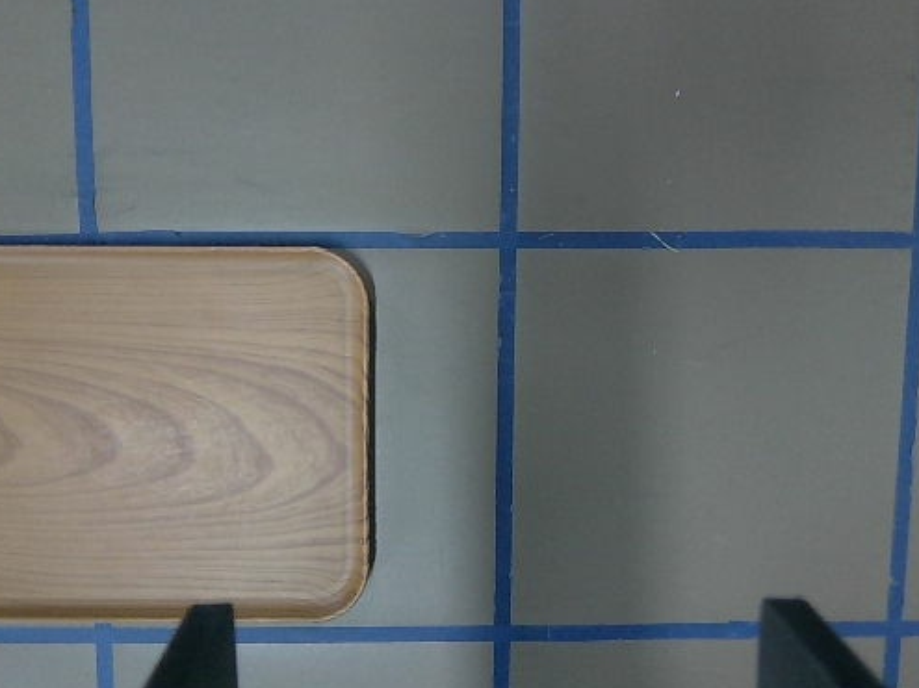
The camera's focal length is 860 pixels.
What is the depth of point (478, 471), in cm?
51.7
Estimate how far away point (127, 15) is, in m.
0.49
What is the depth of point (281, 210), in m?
0.50
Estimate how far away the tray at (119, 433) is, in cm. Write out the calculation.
Physical size ~ 22.2 cm
Opposite edges: (100, 249), (100, 616)
Apparent size = 616 - 249 = 367 px
Distance = focal length * physical size / apparent size = 860 * 22.2 / 367 = 52.0 cm
